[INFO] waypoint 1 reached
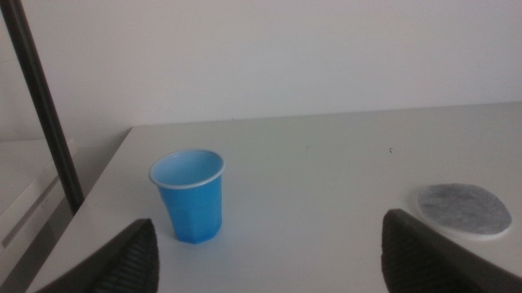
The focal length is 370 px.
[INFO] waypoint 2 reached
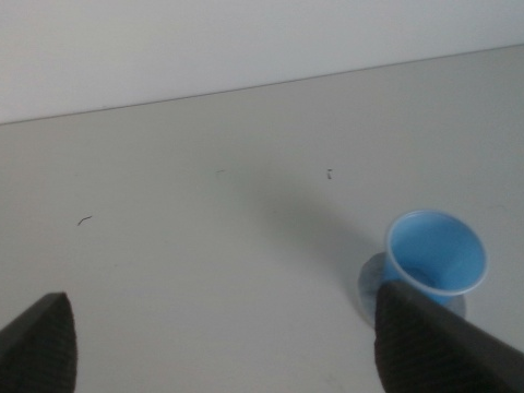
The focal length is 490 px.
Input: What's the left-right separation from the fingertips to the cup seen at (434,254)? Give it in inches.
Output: Right: 6.9 inches.
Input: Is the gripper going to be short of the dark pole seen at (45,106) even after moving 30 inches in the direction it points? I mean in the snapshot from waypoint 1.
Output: No.
